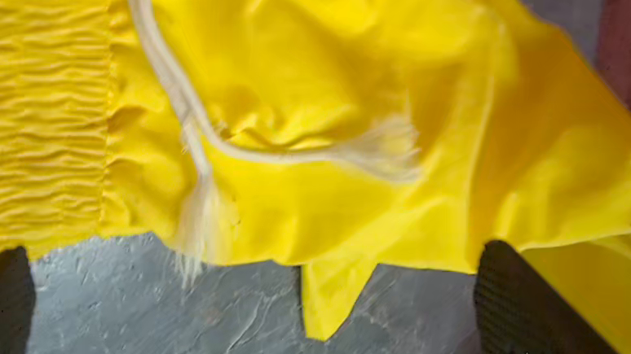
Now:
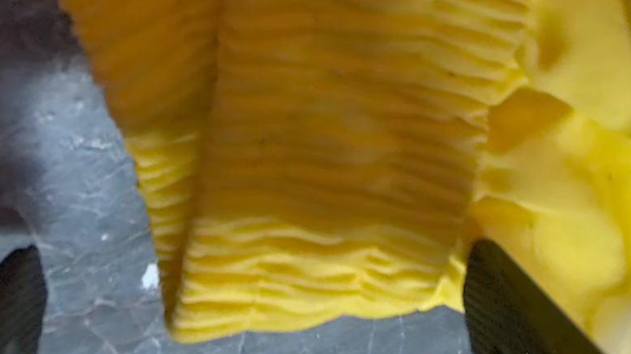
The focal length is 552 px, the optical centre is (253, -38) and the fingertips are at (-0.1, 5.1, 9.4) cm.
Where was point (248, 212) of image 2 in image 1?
out of view
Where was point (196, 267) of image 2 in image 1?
out of view
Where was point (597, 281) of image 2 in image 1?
[175, 190]
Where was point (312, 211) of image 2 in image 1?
[30, 181]
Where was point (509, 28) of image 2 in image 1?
[103, 77]
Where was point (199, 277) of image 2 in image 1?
out of view
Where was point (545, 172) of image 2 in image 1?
[135, 138]
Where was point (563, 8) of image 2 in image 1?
[125, 68]
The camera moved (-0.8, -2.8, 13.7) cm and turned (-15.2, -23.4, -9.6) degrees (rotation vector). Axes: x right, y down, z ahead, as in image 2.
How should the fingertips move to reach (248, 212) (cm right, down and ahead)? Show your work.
In image 1: out of view, so can't triangulate
Estimated depth ~ 8.2 cm
Right of the camera ~ -0.1 cm
Down from the camera ~ 3.5 cm
From the fingertips = (right, down, depth) - fingertips = (-0.1, 3.5, 8.2) - (-0.1, 5.1, 9.4) = (0.0, -1.6, -1.2) cm
Would the fingertips close on that exact spot? no
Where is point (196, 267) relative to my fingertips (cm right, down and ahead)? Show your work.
In image 1: out of view, so can't triangulate
Estimated depth ~ 8.7 cm
Right of the camera ~ -0.9 cm
Down from the camera ~ 4.5 cm
From the fingertips = (right, down, depth) - fingertips = (-0.9, 4.5, 8.7) - (-0.1, 5.1, 9.4) = (-0.8, -0.6, -0.7) cm
Would the fingertips close on that exact spot? yes
